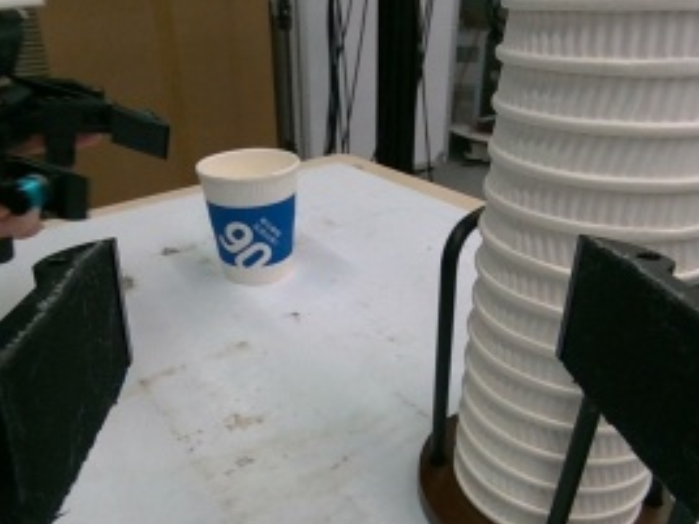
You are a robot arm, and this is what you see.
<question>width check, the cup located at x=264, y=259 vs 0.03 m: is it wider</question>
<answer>yes</answer>
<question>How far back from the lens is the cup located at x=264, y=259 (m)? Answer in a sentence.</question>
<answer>Along the camera's viewing axis, the cup located at x=264, y=259 is 0.44 m out.</answer>
